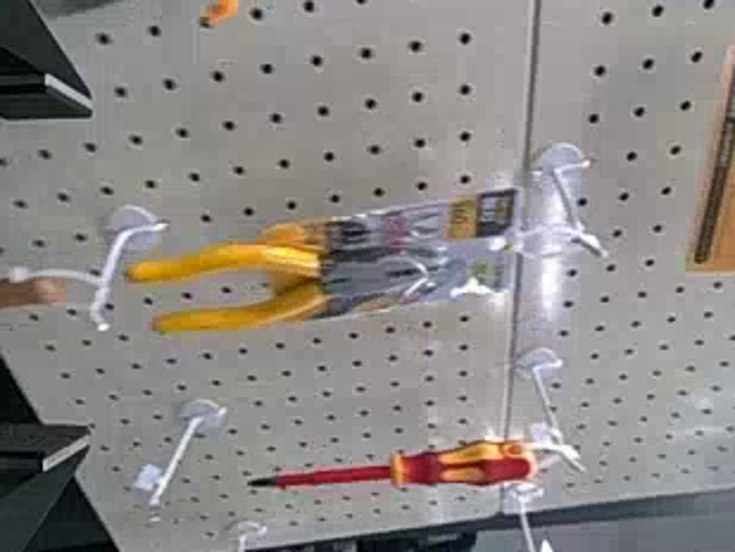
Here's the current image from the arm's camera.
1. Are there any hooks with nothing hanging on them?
Yes, there are.
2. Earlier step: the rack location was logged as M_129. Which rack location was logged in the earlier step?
The logged rack location was M_129.
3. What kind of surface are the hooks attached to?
A light grey pegboard
4. What's the distance to the yellow handles @ (212, 267) from the camera position in centimeters?
25.0 cm
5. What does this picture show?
Hand tools, including yellow-handled pliers and a red and yellow screwdriver, hang from white hooks on a light-coloured pegboard.
6. How far is the pegboard @ (319, 141) from me, looking through this camera in centimeters?
32.3 cm
